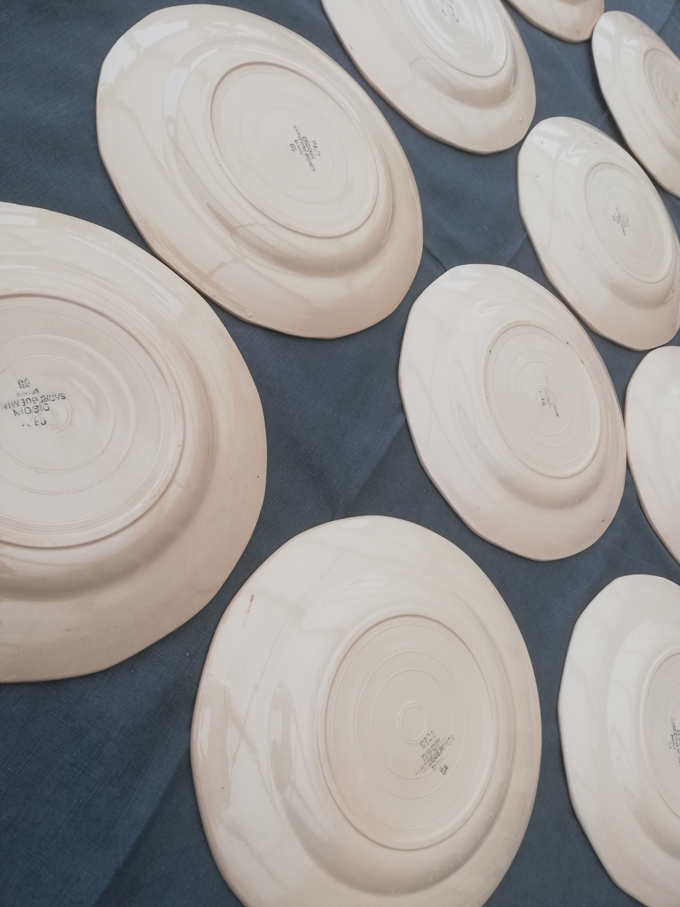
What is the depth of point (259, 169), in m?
0.462
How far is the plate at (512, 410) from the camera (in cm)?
54.6
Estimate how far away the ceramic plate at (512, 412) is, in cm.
54.6
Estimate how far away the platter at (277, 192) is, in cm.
47.5
